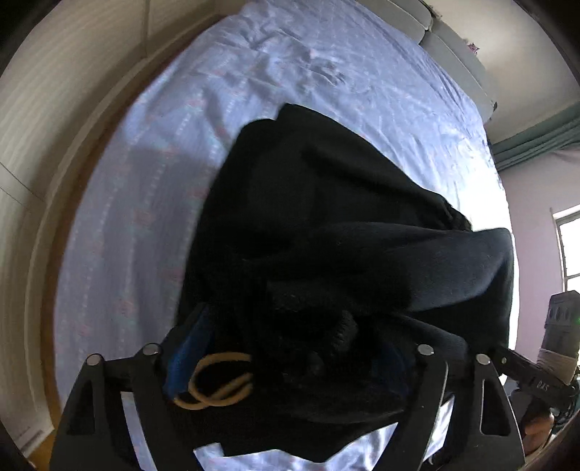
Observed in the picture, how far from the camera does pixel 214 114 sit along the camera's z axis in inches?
9.79

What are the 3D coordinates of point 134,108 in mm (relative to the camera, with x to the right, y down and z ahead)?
(-216, -195, 217)

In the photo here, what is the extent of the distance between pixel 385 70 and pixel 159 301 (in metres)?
0.731

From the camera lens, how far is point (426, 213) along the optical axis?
0.647 ft

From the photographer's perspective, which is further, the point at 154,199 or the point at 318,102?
the point at 318,102

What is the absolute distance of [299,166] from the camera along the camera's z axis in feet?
0.586

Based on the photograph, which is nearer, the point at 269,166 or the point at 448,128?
the point at 269,166

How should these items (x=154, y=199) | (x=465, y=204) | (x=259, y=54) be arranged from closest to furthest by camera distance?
(x=154, y=199), (x=259, y=54), (x=465, y=204)

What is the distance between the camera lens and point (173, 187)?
0.214 meters

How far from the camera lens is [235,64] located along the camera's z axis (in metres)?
0.284

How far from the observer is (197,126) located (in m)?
0.237

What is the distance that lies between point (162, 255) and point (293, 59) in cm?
41.6

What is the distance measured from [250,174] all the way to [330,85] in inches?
12.24

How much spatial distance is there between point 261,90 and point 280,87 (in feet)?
0.113

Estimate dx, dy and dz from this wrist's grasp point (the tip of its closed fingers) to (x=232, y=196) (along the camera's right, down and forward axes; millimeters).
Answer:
(-41, -72, 34)

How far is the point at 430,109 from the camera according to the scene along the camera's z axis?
51.5 cm

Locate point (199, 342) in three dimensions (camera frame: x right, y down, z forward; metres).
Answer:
(-0.039, 0.043, 0.088)

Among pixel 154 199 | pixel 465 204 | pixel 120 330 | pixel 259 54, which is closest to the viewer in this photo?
pixel 120 330

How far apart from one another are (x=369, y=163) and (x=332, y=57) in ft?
1.338

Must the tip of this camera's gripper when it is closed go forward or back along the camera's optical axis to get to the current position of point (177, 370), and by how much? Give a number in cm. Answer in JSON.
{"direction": "back", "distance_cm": 6.4}

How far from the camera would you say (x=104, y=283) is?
170 mm

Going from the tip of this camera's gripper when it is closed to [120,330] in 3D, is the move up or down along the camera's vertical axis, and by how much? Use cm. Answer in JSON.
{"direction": "down", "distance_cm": 5.0}

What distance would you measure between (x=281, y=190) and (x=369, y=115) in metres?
0.314

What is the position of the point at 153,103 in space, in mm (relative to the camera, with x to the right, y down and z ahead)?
(-190, -202, 228)

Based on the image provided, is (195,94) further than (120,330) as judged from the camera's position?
Yes

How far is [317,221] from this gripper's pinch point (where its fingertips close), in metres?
0.071

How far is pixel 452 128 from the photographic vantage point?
0.580 m
